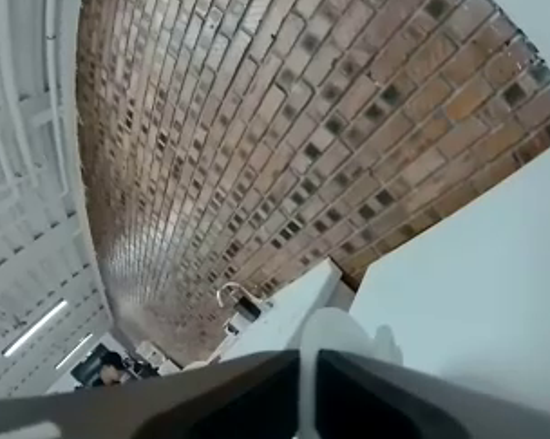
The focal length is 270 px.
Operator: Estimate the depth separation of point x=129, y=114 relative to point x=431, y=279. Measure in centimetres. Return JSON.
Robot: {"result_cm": 70.3}
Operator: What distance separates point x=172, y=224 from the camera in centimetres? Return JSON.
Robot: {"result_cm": 149.3}
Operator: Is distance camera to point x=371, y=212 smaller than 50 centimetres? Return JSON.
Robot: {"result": false}
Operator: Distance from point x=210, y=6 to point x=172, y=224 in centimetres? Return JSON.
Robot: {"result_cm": 110.6}
